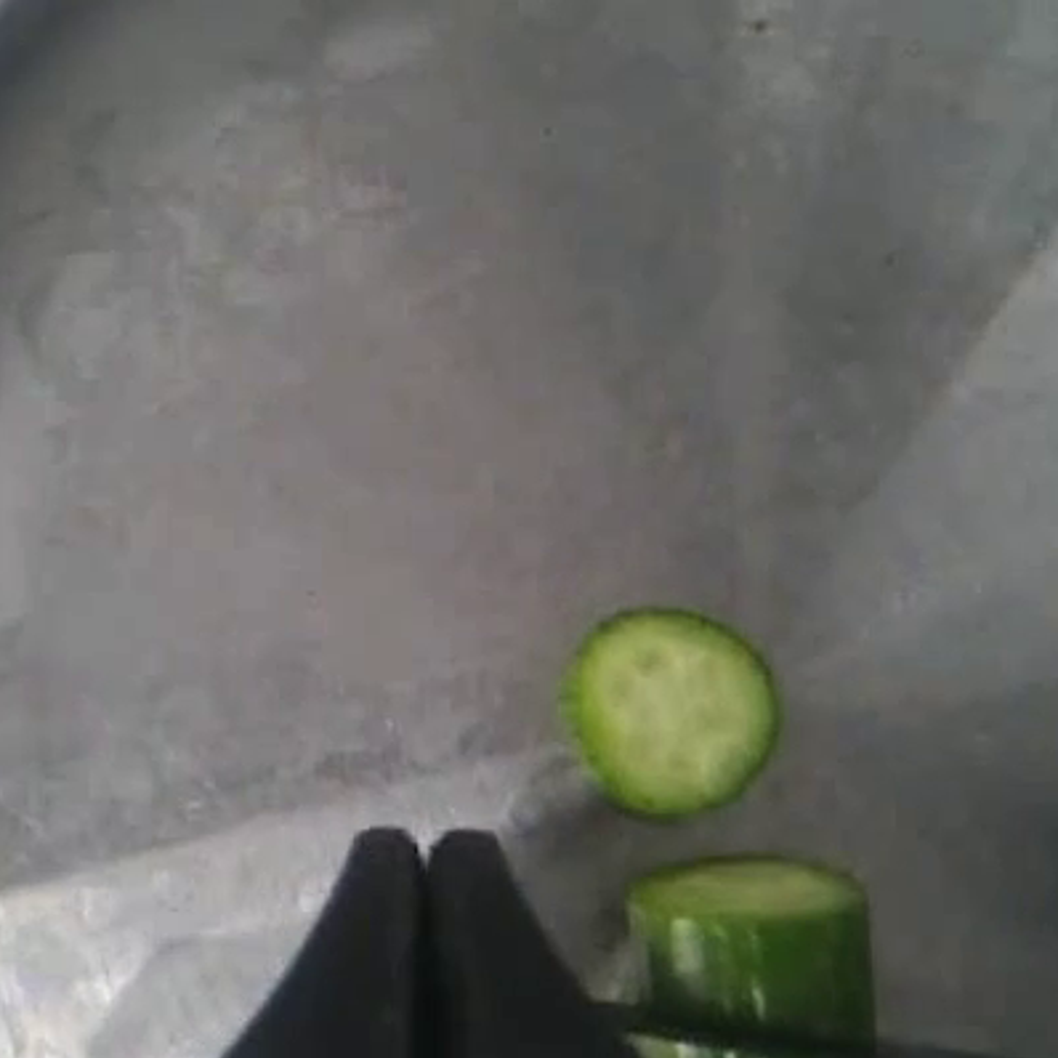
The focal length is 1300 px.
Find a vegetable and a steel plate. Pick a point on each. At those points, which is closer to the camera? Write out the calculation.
Vegetable: pixel (668, 703), depth ~ 14.5 cm
Steel plate: pixel (227, 378), depth ~ 17.8 cm
Depths: 14.5 < 17.8
Closer: vegetable
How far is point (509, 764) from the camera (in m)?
0.17
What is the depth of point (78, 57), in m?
0.18
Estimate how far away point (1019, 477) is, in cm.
17.1
